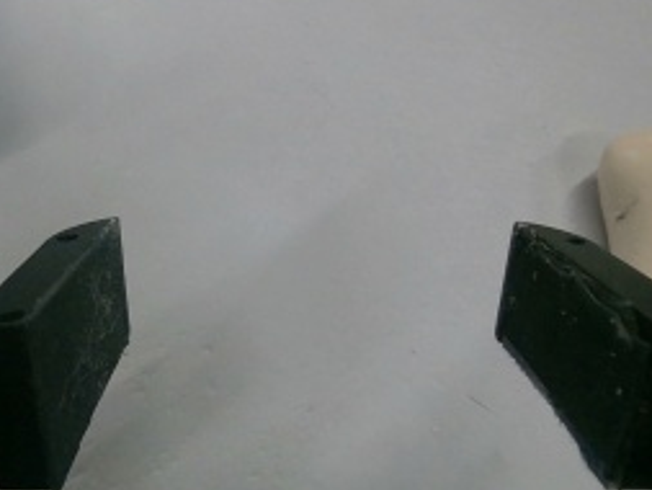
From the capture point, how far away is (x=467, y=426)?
0.491 ft

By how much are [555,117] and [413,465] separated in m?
0.141

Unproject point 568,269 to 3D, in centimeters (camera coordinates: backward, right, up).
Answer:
(-9.2, 3.8, -0.4)

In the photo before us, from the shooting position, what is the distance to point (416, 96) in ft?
0.660

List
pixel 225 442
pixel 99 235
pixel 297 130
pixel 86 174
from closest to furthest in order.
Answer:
pixel 99 235, pixel 225 442, pixel 86 174, pixel 297 130

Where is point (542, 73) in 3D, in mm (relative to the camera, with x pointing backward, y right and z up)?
(-226, 83, 66)

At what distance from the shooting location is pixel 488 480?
144 millimetres

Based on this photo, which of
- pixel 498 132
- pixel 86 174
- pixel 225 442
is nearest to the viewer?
pixel 225 442

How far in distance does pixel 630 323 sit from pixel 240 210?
10.7cm

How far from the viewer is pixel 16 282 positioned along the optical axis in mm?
77

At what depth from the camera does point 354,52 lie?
20.2cm

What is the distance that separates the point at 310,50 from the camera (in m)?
0.197

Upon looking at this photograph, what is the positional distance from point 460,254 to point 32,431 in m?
0.134

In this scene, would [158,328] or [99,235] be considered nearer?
[99,235]

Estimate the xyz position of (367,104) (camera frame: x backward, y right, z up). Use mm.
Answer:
(-193, 13, 47)

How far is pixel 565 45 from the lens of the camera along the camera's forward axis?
238 millimetres

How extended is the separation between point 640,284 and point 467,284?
86 millimetres

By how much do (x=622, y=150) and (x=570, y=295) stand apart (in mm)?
116

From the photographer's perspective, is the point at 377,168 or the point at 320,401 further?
the point at 377,168

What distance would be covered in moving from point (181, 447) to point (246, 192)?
0.074m

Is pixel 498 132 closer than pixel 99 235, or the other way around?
pixel 99 235

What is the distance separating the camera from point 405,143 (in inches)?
7.47

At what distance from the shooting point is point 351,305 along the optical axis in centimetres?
15.6
